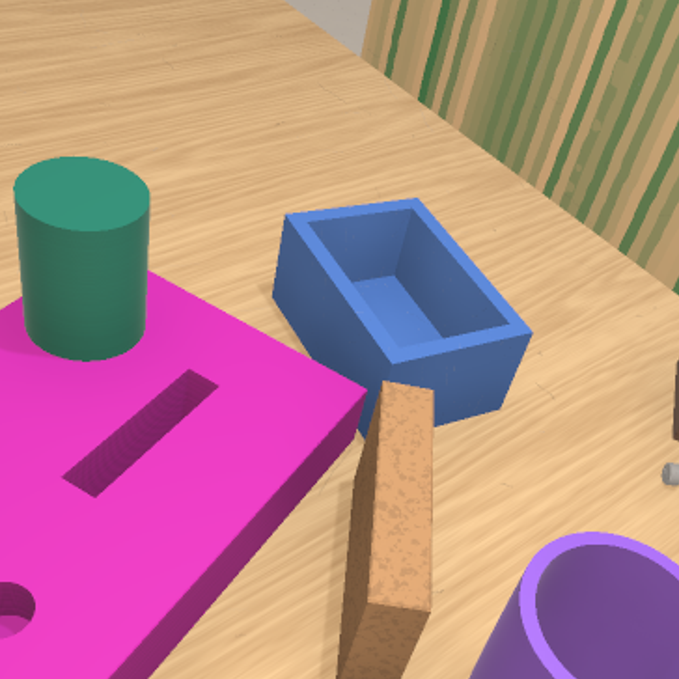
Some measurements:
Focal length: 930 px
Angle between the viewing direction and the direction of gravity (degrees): 49
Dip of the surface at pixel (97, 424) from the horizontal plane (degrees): 0
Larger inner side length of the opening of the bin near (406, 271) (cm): 9.6
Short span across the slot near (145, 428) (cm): 1.6
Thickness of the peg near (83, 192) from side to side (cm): 5.1
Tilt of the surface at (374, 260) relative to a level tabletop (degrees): 90
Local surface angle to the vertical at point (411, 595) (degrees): 89
